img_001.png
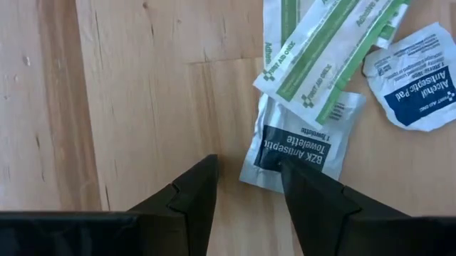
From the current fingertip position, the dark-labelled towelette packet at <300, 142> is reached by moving 0.8 in to the right, 0.6 in up and 0.1 in back.
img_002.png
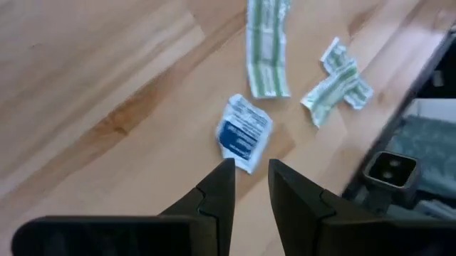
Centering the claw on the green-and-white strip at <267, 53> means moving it 0.8 in to the right and 2.0 in up.
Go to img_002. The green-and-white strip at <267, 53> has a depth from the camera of 7.3 in.
